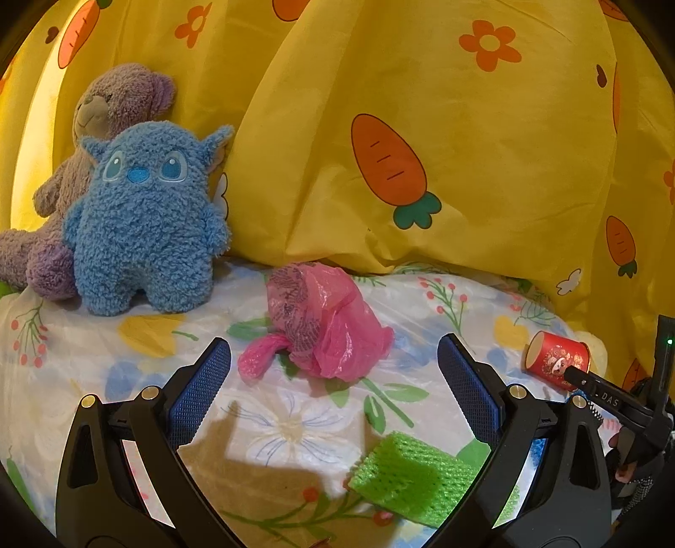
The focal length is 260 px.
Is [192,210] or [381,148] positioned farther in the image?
[381,148]

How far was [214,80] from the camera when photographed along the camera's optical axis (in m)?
0.212

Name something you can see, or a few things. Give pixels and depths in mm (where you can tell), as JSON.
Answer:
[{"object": "blue plush toy", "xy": [148, 224], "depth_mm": 183}, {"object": "green foam net", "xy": [416, 476]}, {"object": "crumpled pink plastic bag", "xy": [325, 325], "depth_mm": 172}, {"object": "purple teddy bear", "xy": [114, 101]}, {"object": "yellow carrot-print quilt", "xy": [443, 127], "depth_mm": 261}, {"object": "cup", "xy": [557, 358]}]

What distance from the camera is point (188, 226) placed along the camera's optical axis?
0.716ft

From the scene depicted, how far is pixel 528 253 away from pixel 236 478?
0.405 meters

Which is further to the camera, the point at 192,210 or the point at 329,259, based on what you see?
the point at 329,259

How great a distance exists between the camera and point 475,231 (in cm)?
30.1

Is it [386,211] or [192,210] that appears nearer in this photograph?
[192,210]

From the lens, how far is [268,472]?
128 millimetres

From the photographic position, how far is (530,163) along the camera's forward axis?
21.9 cm

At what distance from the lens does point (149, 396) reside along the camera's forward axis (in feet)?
0.195

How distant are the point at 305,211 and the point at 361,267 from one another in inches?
4.12

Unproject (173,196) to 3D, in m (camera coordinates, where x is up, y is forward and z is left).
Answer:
(0.067, 0.199, 0.150)

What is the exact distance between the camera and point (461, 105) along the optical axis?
238 mm

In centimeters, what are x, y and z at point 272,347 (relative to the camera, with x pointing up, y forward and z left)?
(-6.7, 20.6, 5.2)

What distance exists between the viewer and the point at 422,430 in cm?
17.5

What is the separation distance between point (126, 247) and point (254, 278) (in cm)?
15.0

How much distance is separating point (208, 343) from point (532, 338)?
40.8 cm
